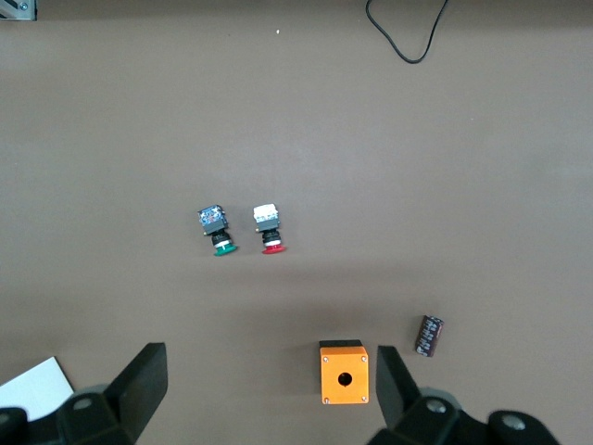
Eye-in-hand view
- Figure out the distance from the fingertips to the orange box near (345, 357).
- Straight-line range from the fingertips to the orange box: 417 millimeters.
